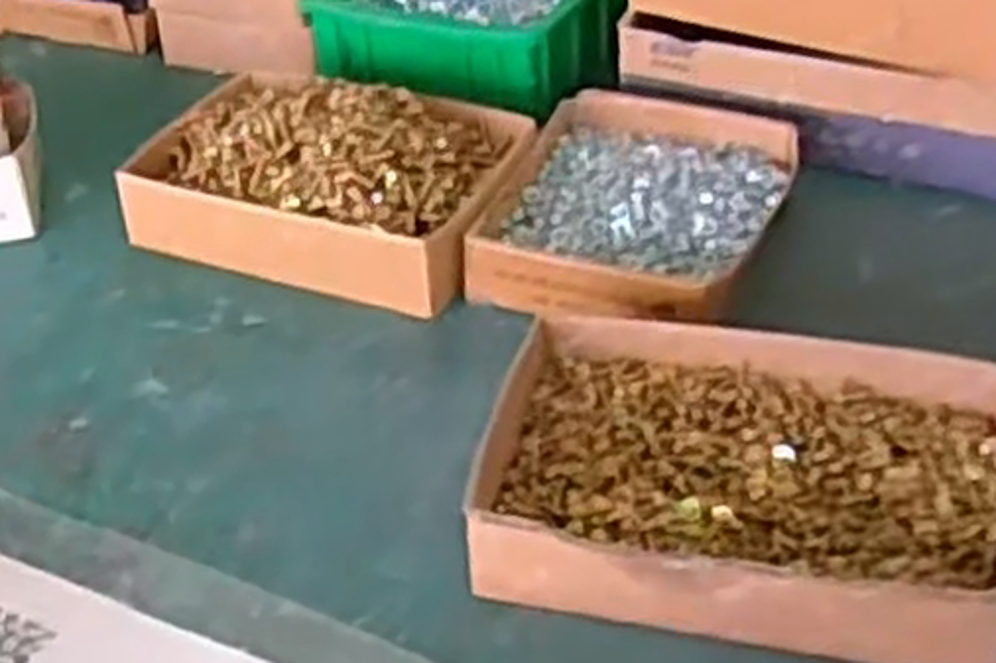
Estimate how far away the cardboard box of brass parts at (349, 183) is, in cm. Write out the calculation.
Endpoints: (119, 167), (464, 255)
Actual size ≈ 20.9 cm
Apparent size = sqrt((464 - 119)^2 + (255 - 167)^2) = 356 px
Focal length ≈ 1480 px
Depth = focal length * actual size / apparent size = 1480 * 20.9 / 356 = 86.9 cm
